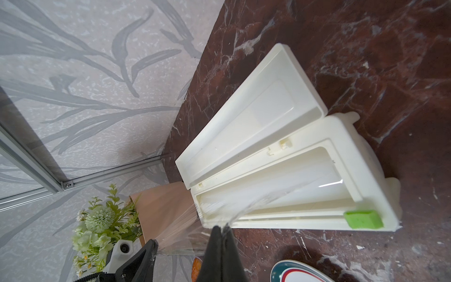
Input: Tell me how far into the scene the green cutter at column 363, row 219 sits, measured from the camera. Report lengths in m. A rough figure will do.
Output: 0.12
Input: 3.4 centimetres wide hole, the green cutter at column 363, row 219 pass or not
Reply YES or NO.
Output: YES
